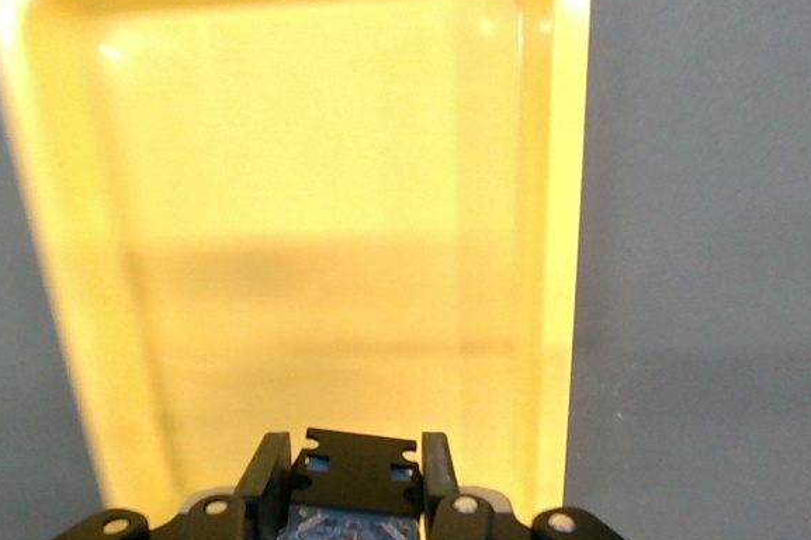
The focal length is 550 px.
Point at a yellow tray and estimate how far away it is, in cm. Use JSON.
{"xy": [298, 153], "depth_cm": 27.8}
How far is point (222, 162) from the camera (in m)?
0.283
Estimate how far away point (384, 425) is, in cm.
32.1
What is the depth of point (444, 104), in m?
0.263
